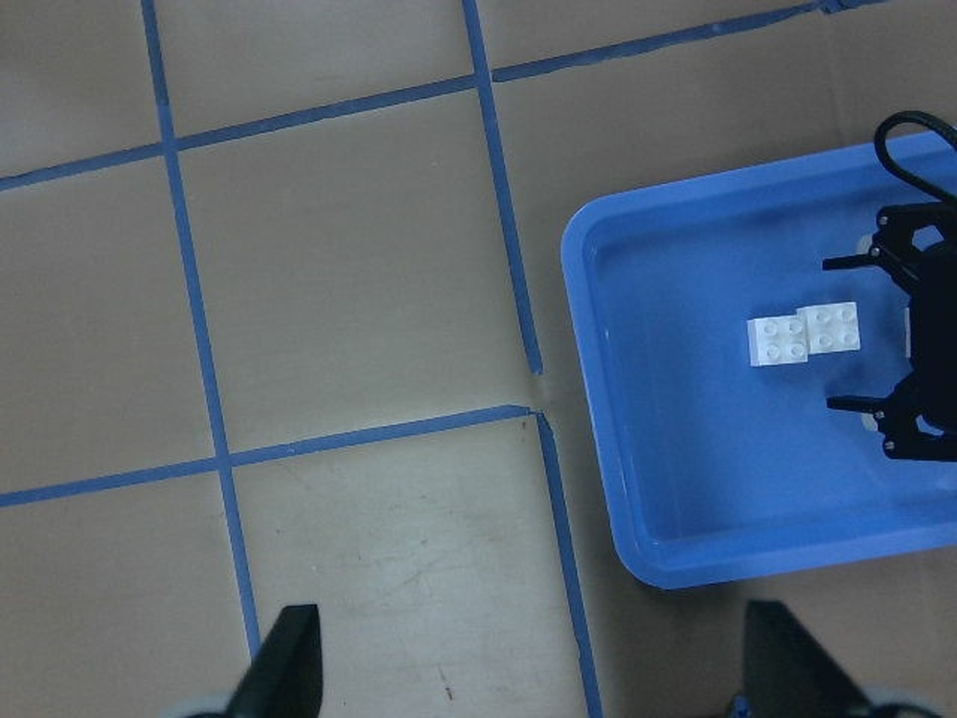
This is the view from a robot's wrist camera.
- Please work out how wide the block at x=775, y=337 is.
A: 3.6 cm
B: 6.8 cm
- A
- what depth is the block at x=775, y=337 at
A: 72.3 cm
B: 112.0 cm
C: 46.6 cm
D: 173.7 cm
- C
